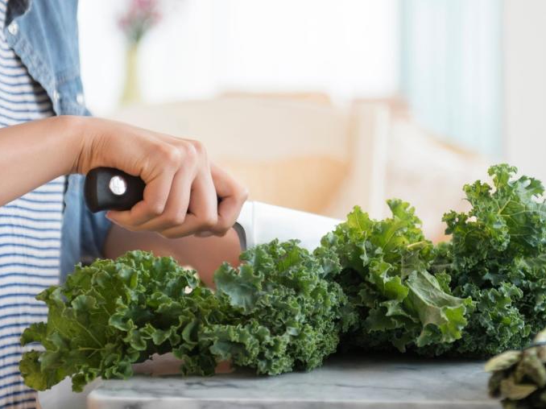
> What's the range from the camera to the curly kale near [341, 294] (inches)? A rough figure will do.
It's about 40 in away.
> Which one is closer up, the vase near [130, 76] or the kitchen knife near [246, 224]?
The closer one is the kitchen knife.
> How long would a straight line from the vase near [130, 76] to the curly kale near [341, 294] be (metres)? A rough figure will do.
2.99 m or so.
